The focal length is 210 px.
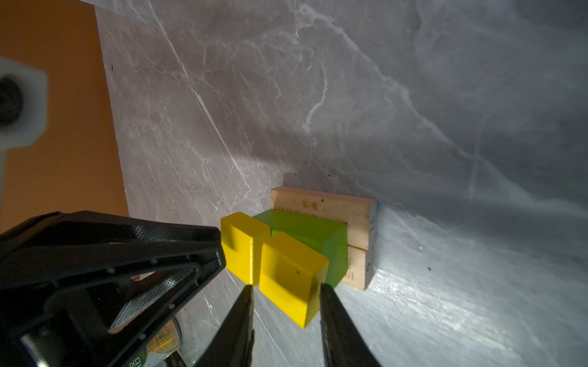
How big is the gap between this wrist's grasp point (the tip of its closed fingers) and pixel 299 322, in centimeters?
1.5

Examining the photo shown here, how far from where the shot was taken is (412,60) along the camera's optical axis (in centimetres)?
10.1

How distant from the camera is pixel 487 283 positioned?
9.6 cm

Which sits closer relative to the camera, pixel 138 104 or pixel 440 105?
pixel 440 105

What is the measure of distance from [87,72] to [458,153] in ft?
2.236

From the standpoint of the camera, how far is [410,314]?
0.393 feet

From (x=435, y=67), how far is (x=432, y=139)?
31 millimetres

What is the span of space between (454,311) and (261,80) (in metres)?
0.185

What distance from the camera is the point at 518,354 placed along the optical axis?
0.303 feet

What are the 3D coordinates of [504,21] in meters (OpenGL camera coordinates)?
(0.084, 0.057, -0.080)

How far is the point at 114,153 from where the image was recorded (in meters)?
0.514

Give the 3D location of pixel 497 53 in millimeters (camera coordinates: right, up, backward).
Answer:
(84, 47, -83)

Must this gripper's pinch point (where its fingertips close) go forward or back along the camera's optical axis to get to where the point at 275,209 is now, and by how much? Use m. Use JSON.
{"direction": "forward", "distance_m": 0.059}

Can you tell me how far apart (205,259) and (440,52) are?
147 millimetres

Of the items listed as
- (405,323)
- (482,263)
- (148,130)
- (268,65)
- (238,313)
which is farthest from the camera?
(148,130)

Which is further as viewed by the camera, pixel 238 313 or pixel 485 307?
pixel 485 307

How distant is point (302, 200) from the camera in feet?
0.459

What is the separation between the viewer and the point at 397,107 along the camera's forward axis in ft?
0.354

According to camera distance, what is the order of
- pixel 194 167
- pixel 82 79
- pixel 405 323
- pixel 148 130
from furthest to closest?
pixel 82 79, pixel 148 130, pixel 194 167, pixel 405 323

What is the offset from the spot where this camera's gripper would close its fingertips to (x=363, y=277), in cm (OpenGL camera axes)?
(4.5, -0.4, -2.5)

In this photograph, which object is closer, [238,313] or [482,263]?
[238,313]

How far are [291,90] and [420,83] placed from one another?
8.0 cm

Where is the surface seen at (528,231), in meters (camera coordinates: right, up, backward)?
(0.099, -0.021, -0.085)

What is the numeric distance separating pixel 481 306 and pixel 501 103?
0.087m

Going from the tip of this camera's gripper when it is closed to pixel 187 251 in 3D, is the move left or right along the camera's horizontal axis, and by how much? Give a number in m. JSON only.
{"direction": "left", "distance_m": 0.048}

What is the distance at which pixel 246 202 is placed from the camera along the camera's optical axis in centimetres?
20.4

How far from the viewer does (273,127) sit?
166mm
